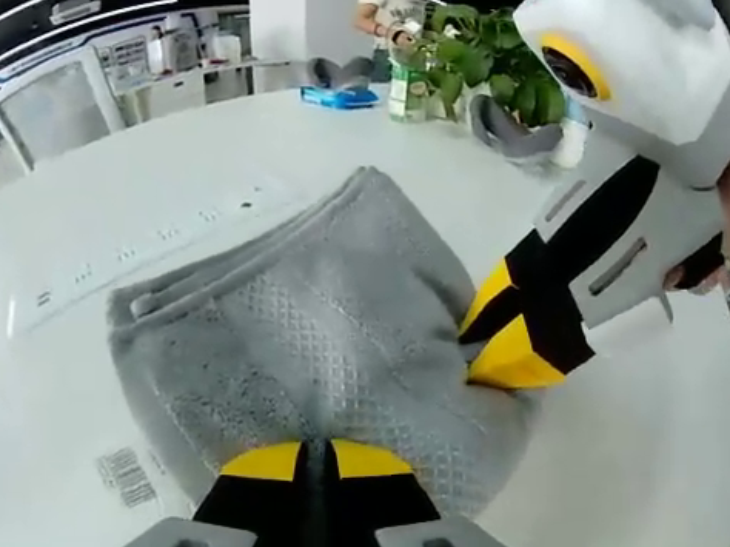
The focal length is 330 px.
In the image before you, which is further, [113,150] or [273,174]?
[113,150]

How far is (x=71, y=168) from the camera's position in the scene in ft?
1.27

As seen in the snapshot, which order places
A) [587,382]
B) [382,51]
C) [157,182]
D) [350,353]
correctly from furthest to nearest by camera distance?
1. [382,51]
2. [157,182]
3. [587,382]
4. [350,353]

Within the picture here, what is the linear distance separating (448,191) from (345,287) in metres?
0.24

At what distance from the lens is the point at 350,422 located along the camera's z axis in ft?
0.38

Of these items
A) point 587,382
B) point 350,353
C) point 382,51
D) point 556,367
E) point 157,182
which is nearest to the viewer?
point 556,367

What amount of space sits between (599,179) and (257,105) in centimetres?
72.0

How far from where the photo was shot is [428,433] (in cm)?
11.2

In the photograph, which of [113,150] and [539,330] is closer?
[539,330]

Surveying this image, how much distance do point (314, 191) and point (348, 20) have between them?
3335 mm

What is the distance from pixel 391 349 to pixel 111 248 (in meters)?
0.25

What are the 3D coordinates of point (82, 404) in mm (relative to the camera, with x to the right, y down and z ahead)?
(-151, 69, 116)

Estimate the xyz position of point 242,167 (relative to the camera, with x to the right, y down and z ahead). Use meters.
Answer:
(-0.141, -0.127, 0.351)

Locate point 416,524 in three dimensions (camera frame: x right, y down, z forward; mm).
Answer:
(13, 56, 57)

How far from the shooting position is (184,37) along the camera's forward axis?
86.23 inches

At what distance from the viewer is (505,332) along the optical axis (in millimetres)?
125

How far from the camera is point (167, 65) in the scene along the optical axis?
7.216ft

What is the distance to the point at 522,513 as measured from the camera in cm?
10.5

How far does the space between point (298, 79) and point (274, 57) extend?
0.50 m

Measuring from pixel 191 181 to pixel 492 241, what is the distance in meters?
0.32

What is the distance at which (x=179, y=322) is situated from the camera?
0.12m

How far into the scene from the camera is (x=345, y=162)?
1.237ft

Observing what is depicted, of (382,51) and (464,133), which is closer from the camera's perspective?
(464,133)
